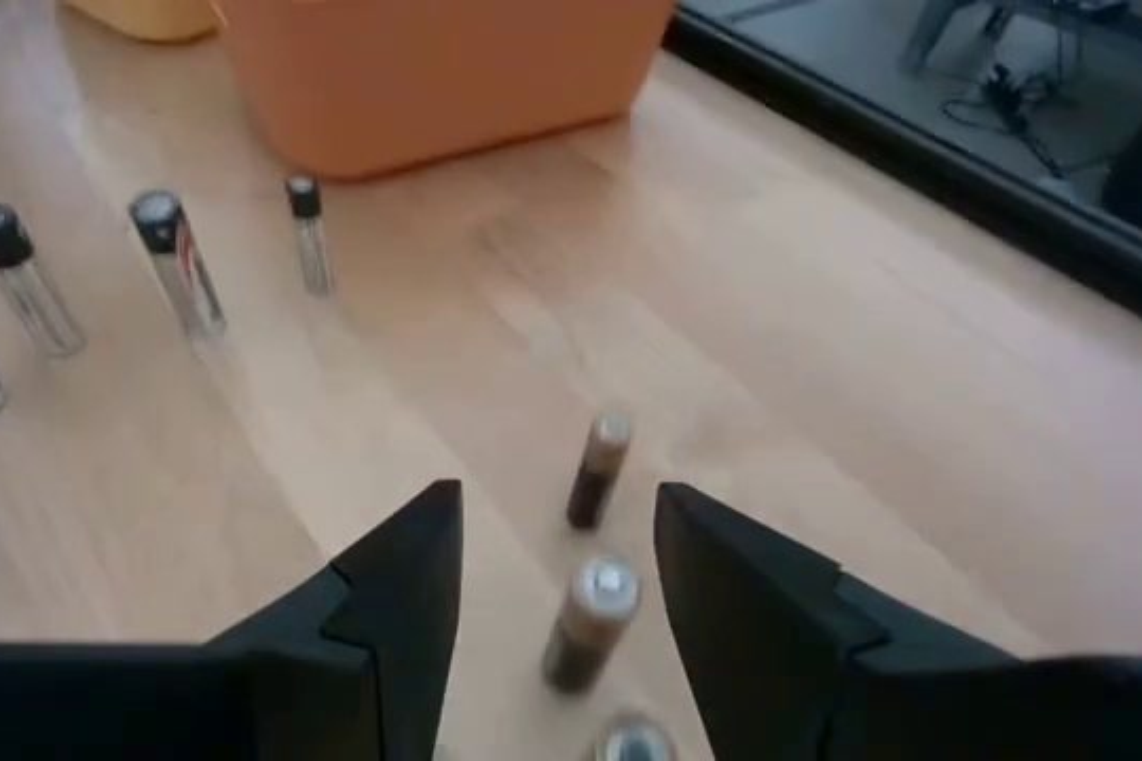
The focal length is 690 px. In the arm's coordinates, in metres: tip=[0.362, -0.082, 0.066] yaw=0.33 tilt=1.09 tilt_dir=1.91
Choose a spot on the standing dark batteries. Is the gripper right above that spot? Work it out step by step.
Standing dark batteries: at (599, 470)
Going straight down, the gripper lands at: (551, 618)
Offset right in the picture ≈ 0.013 m
Offset up in the picture ≈ 0.037 m
Picture right, in the arm's axes = (cos(yaw), sin(yaw)) = (cos(0.33), sin(0.33)) = (0.946, 0.324)
Picture up, in the arm's axes = (-sin(yaw), cos(yaw)) = (-0.324, 0.946)
Move = offset right × picture right + offset up × picture up = 0.013 × (0.946, 0.324) + 0.037 × (-0.324, 0.946) = (0.000, 0.039) m
New position = tip + move = (0.362, -0.082) + (0.000, 0.039) = (0.362, -0.043) m
Distance to move = √(0.000² + 0.039²) = 0.039 m
Lined up (within 0.02 m)? 0.039 ≥ 0.02, so no
